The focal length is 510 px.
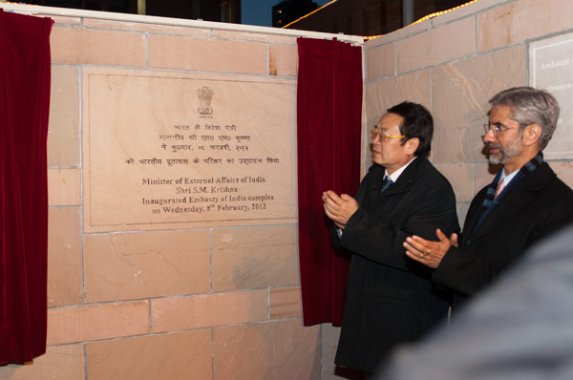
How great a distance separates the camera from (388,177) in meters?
2.61

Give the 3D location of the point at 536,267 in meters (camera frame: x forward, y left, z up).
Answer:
(0.36, -0.18, -0.05)

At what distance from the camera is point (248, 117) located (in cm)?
311

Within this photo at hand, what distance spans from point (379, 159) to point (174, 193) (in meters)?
1.18

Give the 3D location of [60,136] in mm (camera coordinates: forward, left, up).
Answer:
(2730, 1200, 287)

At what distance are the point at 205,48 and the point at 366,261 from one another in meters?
1.55

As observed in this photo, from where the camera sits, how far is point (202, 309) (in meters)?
3.02

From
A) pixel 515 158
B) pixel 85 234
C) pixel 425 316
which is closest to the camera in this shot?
pixel 515 158

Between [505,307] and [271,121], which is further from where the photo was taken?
[271,121]

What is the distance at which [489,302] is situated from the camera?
0.35m

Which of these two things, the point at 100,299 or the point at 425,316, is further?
the point at 100,299

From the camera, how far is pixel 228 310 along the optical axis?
3074 millimetres

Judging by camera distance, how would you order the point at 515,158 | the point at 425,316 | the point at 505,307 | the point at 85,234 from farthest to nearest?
the point at 85,234
the point at 425,316
the point at 515,158
the point at 505,307

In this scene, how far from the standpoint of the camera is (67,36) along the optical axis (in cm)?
273

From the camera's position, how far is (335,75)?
3.21 meters

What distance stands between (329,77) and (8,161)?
1.88 m

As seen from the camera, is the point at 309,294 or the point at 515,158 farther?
the point at 309,294

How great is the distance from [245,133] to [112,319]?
1304mm

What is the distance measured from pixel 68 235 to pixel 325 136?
159 cm

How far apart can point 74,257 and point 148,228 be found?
1.36ft

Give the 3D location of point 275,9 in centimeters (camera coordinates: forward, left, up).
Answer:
(2416, 52, 851)

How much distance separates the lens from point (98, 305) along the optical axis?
9.23 feet

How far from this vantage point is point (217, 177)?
119 inches
